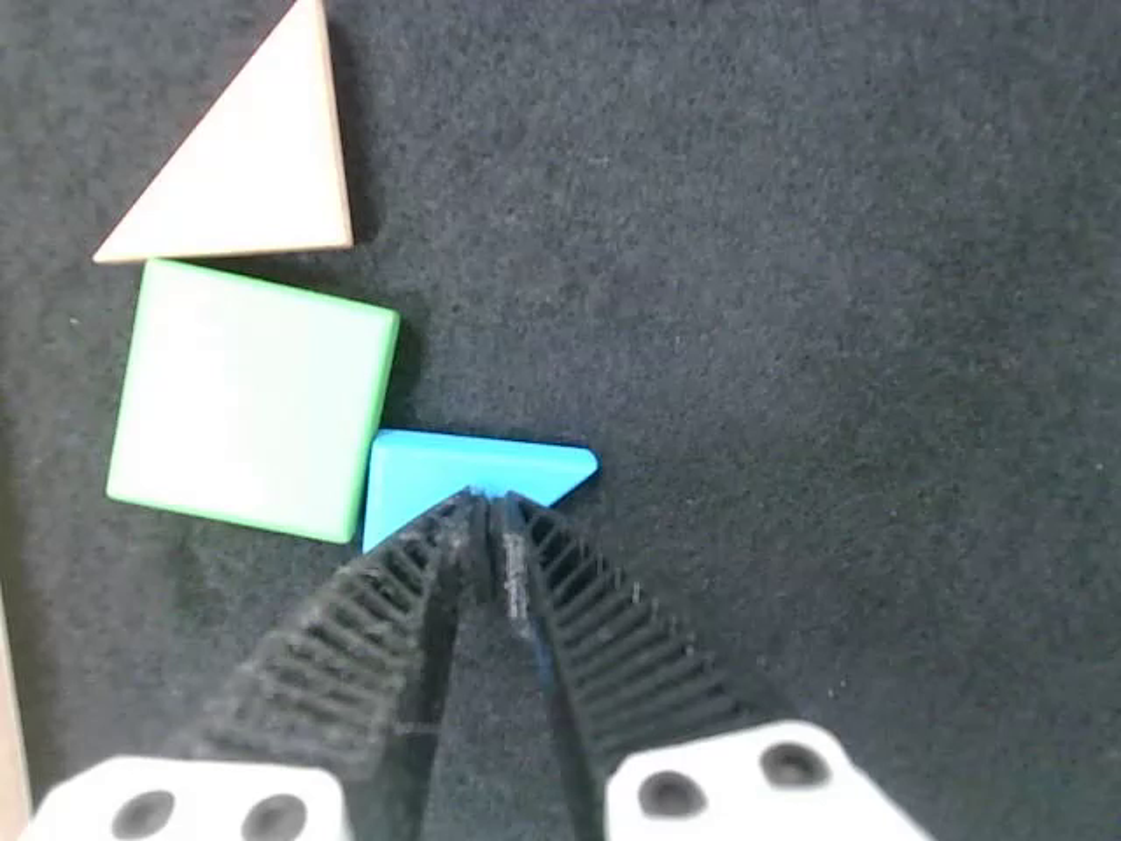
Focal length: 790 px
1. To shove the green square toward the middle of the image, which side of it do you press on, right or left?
Left.
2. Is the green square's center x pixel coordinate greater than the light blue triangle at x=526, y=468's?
No.
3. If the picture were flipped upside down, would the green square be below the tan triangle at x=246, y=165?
No.
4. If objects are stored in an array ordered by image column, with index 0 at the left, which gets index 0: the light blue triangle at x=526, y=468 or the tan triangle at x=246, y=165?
The tan triangle.
